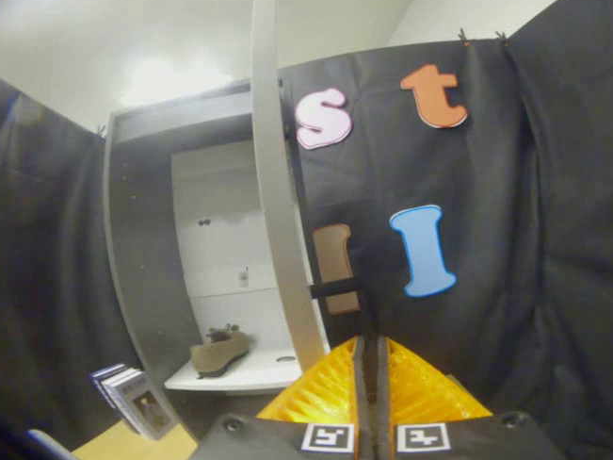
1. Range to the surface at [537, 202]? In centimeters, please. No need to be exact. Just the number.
77
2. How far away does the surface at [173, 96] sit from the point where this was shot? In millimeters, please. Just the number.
552
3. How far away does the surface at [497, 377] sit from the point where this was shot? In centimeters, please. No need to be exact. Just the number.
84
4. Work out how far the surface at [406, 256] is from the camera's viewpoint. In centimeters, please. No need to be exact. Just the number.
90
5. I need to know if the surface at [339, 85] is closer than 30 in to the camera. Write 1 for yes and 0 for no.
0
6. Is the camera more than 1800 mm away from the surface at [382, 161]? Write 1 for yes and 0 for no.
0
